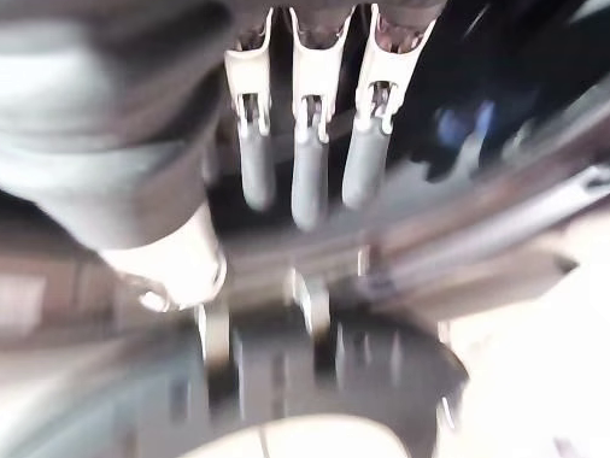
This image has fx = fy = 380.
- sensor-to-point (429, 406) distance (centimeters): 15
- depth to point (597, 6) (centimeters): 14
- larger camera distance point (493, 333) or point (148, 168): point (493, 333)
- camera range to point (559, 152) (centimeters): 14
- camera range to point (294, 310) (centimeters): 14
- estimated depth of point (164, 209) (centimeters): 8
